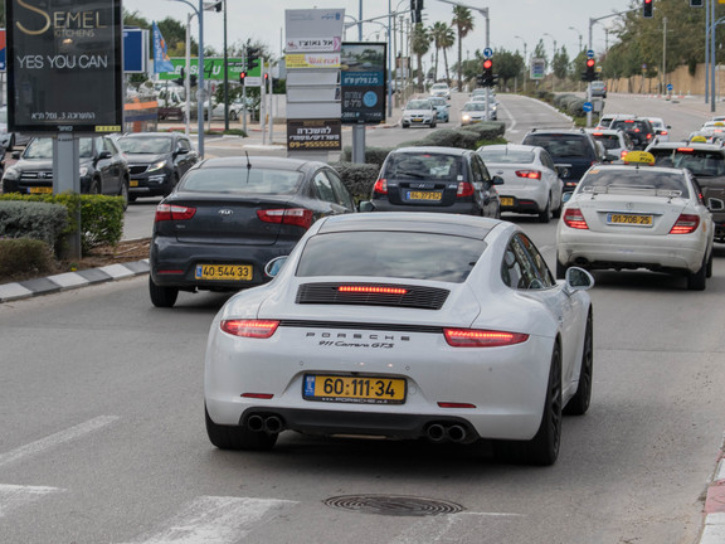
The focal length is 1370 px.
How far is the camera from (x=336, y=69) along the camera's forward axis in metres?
33.4

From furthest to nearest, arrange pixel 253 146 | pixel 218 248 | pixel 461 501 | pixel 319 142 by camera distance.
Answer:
pixel 253 146 > pixel 319 142 > pixel 218 248 > pixel 461 501

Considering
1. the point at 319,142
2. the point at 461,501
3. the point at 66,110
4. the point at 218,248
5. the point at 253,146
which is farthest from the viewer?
the point at 253,146

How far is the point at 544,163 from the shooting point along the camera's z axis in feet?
95.3

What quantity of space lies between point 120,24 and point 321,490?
41.4ft

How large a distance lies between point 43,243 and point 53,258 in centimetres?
68

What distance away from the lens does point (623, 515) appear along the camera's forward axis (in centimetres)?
671

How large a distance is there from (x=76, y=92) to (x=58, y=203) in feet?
5.41

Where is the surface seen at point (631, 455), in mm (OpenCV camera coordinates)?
(1604, 1093, 8149)

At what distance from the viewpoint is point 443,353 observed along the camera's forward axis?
6986 millimetres

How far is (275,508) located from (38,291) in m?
9.77

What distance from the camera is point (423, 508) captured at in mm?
6756

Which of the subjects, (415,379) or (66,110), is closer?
(415,379)

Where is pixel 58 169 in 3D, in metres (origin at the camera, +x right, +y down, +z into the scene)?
(-4.15, -1.40, 18.68)

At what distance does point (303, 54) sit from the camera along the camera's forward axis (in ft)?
109

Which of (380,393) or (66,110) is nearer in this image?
(380,393)

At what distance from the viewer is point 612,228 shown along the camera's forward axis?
17298mm

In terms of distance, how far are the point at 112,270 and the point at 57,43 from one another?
10.2 ft

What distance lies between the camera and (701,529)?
631cm

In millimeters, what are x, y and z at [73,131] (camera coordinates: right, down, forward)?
(-3884, -1887, 18393)

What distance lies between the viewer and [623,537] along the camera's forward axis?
6303 mm

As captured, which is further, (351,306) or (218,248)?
(218,248)

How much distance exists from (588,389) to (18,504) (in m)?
4.26
